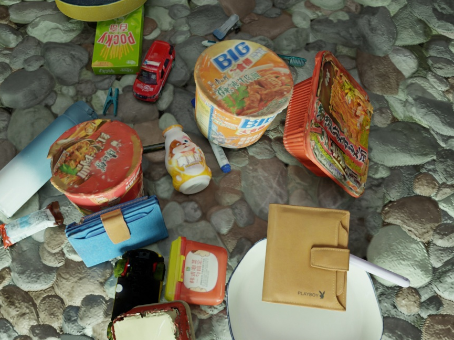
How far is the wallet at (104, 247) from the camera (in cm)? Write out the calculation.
Edge pixels: (72, 247), (162, 214)
Real size ≈ 13.6 cm
Apparent size = √((162 − 72)² + (247 − 214)²) = 96 px
Focal length ≈ 480 px
Depth = focal length × real size / apparent size = 480 × 13.6 / 96 = 68.0 cm
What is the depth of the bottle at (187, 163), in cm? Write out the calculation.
Edge pixels: (170, 126), (198, 192)
Real size ≈ 11.3 cm
Apparent size = √((198 − 170)² + (192 − 126)²) = 72 px
Depth = focal length × real size / apparent size = 480 × 11.3 / 72 = 75.3 cm
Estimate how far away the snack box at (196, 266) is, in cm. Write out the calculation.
Edge pixels: (200, 242), (192, 304)
Real size ≈ 8.7 cm
Apparent size = √((200 − 192)² + (304 − 242)²) = 63 px
Depth = focal length × real size / apparent size = 480 × 8.7 / 63 = 66.3 cm
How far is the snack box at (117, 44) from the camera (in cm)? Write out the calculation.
Edge pixels: (135, 10), (135, 73)
Real size ≈ 11.9 cm
Apparent size = 73 − 10 = 63 px
Depth = focal length × real size / apparent size = 480 × 11.9 / 63 = 90.7 cm
